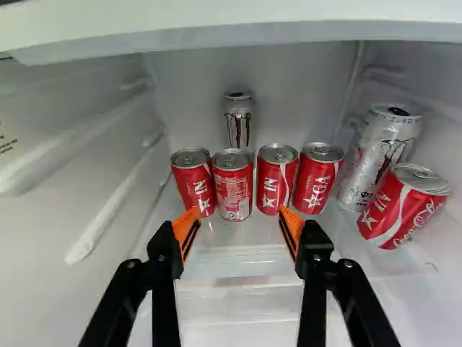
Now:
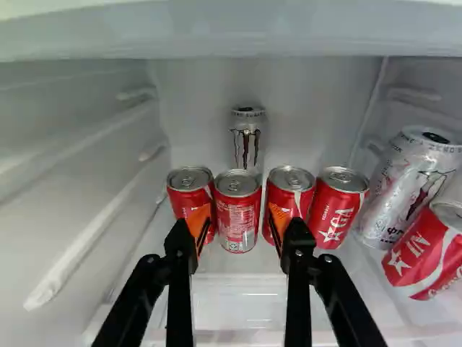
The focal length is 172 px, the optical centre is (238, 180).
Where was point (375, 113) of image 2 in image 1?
[355, 93]
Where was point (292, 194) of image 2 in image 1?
[278, 166]
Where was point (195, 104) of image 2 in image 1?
[190, 91]
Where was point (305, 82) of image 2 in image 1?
[290, 66]
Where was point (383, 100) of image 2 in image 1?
[362, 80]
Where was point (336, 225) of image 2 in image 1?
[317, 191]
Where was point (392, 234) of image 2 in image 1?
[365, 197]
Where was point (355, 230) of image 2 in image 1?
[335, 197]
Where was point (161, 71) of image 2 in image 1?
[155, 61]
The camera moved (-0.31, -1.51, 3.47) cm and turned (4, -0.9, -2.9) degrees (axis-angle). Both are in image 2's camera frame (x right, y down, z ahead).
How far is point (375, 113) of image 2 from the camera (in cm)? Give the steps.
Same point in image 1: (355, 93)
Lens distortion: small
With the camera's turn undone = (355, 93) rotated by (-4, 0.9, 2.9) degrees = (359, 113)
Disparity in x = 359 - 375 = -16 px
Pixels from centre = 359 - 238 = 121 px
Depth = (focal length · move right - pixels from centre · move ahead) / disparity = (172 · (-0.31) - 121 · 3.47) / (-16) = (-53.32 - 419.87) / (-16) = -473.19 / (-16) = 29.6 cm
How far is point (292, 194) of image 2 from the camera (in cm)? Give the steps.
Same point in image 1: (278, 166)
Lens distortion: small
With the camera's turn undone = (278, 166) rotated by (-4, 0.9, 2.9) degrees = (281, 180)
Disparity in y = 180 - 194 = -14 px
Pixels from centre = 180 - 180 = 0 px
Depth = (focal length · move down - pixels from centre · move ahead) / disparity = (172 · (-1.51) - 0 · 3.47) / (-14) = (-259.72 - 0) / (-14) = -259.72 / (-14) = 18.6 cm
